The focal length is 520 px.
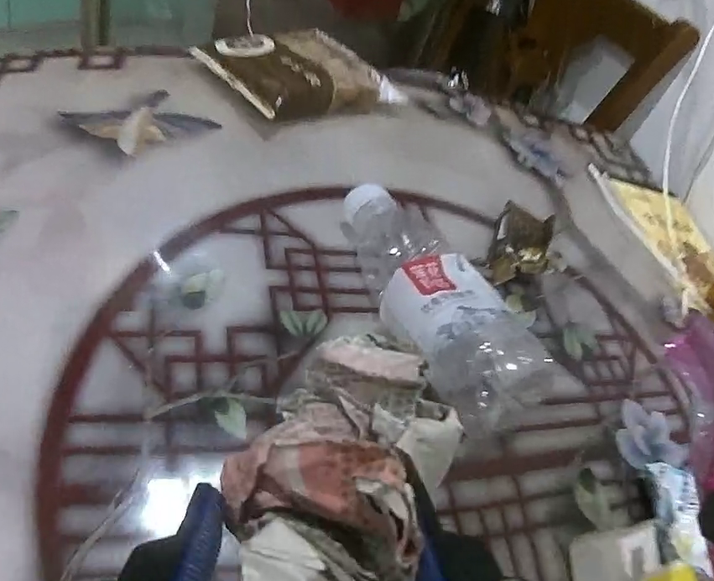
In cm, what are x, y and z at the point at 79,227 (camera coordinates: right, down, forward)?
(-16.8, -4.3, 28.3)

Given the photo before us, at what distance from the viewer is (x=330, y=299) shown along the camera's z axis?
11.94 inches

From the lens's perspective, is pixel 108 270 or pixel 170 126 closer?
pixel 108 270

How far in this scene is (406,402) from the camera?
0.130m

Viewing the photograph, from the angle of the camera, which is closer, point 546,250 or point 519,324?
point 519,324

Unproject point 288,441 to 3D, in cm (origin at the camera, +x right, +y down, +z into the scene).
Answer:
(-1.6, 3.5, 11.8)

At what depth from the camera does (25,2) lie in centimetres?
169.9

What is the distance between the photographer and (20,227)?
0.884 feet

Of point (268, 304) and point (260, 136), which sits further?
point (260, 136)

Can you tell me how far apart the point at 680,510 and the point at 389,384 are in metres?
0.270

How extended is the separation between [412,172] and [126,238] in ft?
0.759

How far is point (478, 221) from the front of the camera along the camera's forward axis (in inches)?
15.74

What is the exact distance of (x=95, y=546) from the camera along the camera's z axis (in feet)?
0.584

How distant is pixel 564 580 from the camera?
0.759ft

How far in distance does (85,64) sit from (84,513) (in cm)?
40.3

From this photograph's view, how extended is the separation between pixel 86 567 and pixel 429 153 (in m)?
0.402

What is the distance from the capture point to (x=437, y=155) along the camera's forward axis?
0.446 metres

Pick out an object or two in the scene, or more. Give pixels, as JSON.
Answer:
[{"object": "clear plastic bottle", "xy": [449, 317]}]
